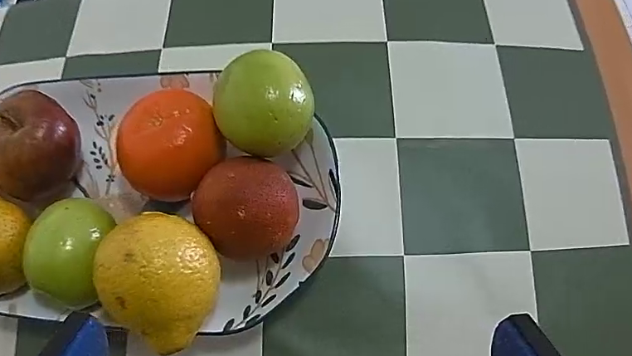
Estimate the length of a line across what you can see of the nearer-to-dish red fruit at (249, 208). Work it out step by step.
True size ≈ 5.1 cm
Endpoints: (215, 167), (282, 247)
Size in pixels = √((282 - 215)² + (247 - 167)²) = 104 px
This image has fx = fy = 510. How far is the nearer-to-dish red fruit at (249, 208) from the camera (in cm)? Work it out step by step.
Depth = focal length · true size / size in pixels = 510 · 5.1 / 104 = 25.0 cm
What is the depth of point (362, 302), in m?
0.277
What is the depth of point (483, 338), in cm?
26.4
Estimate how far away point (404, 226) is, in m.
0.292
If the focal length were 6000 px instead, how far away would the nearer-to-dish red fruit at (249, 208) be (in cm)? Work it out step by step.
Depth = focal length · true size / size in pixels = 6000 · 5.1 / 104 = 294.2 cm
